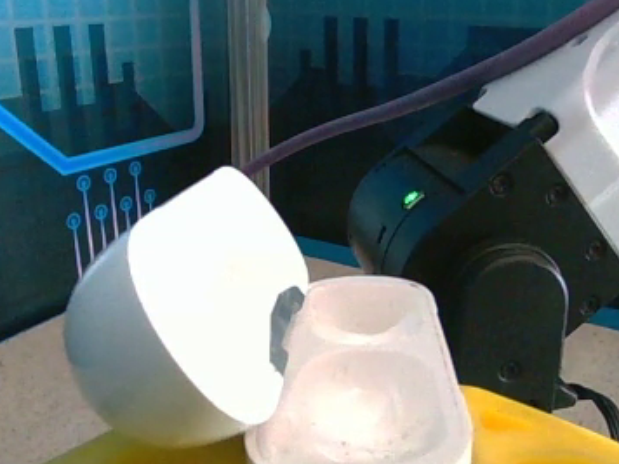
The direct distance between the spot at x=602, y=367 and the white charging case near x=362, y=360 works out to 61.7 centimeters.
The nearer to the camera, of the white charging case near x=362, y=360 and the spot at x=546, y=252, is the white charging case near x=362, y=360.
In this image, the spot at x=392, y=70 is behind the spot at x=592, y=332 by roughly 13.5 centimeters.
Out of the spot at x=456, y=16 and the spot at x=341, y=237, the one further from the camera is the spot at x=341, y=237.
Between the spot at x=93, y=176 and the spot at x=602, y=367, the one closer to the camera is the spot at x=602, y=367.
